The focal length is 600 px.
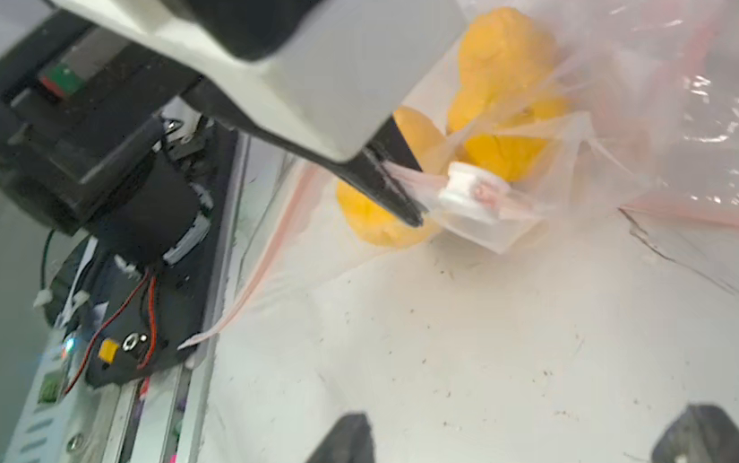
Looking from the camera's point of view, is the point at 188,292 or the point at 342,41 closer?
the point at 342,41

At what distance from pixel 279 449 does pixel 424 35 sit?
1.043 feet

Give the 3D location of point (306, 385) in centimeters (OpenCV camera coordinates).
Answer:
(-3.0, 7.8, 38.8)

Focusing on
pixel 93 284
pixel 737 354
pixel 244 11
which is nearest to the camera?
pixel 244 11

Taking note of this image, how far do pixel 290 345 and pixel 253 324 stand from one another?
36 mm

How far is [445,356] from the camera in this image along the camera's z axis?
1.154 ft

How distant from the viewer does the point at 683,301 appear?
0.30 m

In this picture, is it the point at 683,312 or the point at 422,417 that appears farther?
the point at 422,417

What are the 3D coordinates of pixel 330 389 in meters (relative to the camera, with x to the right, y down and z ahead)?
(-0.017, 0.079, 0.378)

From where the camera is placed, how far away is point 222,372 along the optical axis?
1.385 ft

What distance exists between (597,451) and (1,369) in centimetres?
41.6

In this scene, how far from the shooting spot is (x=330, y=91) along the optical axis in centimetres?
8.6

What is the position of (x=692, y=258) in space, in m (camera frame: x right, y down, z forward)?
(0.174, 0.016, 0.306)

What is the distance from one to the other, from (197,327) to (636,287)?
0.28 meters

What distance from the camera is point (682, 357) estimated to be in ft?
0.94

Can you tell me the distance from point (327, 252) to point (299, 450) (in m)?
0.12

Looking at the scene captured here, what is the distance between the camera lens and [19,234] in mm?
606

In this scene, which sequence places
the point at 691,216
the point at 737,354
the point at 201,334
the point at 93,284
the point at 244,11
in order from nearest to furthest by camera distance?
the point at 244,11
the point at 737,354
the point at 691,216
the point at 201,334
the point at 93,284

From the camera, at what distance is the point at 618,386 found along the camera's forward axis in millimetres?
296

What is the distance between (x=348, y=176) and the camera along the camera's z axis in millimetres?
181

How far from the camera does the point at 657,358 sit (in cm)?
29.3

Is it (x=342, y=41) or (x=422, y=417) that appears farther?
(x=422, y=417)

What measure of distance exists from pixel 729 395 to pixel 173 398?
0.32 metres
